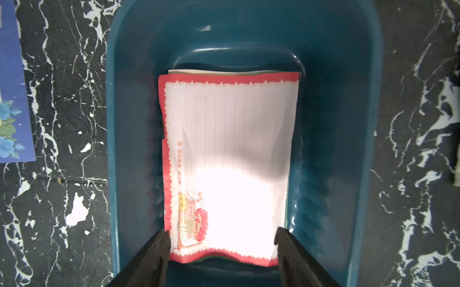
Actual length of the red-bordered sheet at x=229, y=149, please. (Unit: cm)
16.6
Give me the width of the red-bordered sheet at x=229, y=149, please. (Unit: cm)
11.8
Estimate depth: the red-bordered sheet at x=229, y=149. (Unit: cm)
15.0
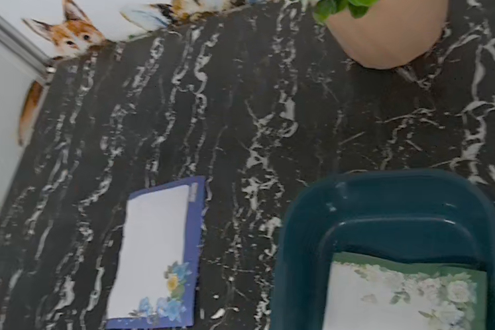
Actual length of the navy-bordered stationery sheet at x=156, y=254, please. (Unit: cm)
16.4
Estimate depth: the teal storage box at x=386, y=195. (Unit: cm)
38.8
